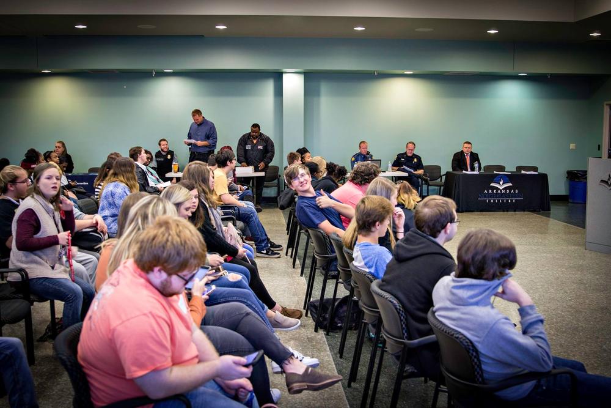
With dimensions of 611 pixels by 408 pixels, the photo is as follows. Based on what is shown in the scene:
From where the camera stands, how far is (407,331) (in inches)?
99.3

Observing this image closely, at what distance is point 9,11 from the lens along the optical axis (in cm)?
873

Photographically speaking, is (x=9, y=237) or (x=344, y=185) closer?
(x=9, y=237)

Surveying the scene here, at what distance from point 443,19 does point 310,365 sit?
751 centimetres

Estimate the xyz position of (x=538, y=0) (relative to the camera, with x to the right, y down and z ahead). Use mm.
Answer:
(3830, -3333, 9117)

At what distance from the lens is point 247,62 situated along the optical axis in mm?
11234

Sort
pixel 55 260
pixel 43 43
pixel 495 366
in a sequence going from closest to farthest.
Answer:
1. pixel 495 366
2. pixel 55 260
3. pixel 43 43

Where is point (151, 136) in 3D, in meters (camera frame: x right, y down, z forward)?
(-3.28, -1.45, 11.84)

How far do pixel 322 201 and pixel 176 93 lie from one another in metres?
8.09

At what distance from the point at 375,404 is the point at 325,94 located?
9676mm

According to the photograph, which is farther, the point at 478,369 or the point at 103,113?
the point at 103,113

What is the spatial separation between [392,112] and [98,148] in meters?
6.41

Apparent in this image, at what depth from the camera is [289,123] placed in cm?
1159

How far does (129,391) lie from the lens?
181cm

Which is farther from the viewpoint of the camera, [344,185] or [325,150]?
[325,150]

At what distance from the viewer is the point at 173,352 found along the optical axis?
6.05 ft

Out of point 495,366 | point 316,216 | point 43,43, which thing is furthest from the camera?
point 43,43

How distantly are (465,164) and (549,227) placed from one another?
10.1ft

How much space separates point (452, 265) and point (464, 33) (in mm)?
9243

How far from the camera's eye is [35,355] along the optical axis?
3656mm

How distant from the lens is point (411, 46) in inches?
455

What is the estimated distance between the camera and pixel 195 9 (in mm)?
8961

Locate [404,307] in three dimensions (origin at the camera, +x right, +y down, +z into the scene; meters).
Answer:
(0.46, 0.48, 2.57)
